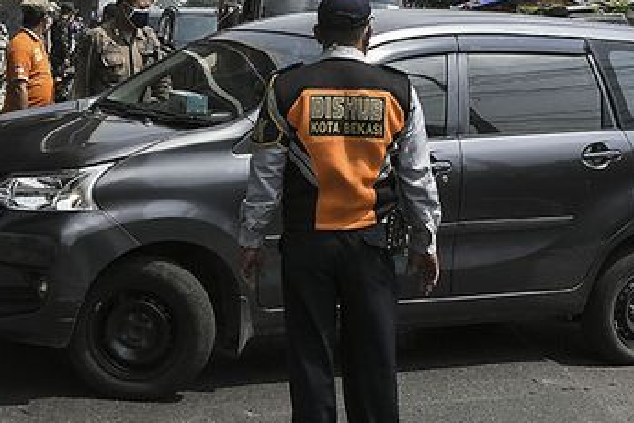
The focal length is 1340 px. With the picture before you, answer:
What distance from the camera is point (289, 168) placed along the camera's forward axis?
4521 millimetres

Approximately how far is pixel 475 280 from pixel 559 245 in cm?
48

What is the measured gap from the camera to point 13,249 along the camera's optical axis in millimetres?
5487

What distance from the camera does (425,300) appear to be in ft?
20.4

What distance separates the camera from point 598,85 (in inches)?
262

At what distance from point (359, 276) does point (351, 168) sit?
0.37m

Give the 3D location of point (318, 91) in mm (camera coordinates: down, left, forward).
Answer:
(-399, -6, 4421)

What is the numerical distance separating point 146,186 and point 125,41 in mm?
4468

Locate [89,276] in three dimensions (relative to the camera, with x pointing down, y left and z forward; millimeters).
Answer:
(266, 929, 5459)

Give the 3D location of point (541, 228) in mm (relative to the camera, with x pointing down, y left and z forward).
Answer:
(83, -1070, 6383)

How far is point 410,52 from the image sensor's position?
622 centimetres

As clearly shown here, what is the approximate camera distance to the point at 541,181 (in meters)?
6.34

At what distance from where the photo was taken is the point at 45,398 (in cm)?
562

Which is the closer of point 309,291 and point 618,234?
point 309,291

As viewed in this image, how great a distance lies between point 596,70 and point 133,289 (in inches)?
104

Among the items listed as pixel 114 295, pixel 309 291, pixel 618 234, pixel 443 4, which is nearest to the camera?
pixel 309 291

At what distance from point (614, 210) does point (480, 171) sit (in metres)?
0.80

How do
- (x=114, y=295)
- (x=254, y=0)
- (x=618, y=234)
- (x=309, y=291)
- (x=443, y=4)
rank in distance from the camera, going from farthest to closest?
(x=443, y=4) > (x=254, y=0) > (x=618, y=234) > (x=114, y=295) > (x=309, y=291)

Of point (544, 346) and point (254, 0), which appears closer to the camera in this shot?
point (544, 346)

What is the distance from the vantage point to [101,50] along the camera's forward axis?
975cm

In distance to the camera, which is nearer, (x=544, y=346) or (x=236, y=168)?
(x=236, y=168)

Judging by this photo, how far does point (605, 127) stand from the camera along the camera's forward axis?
660cm

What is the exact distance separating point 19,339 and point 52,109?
172cm
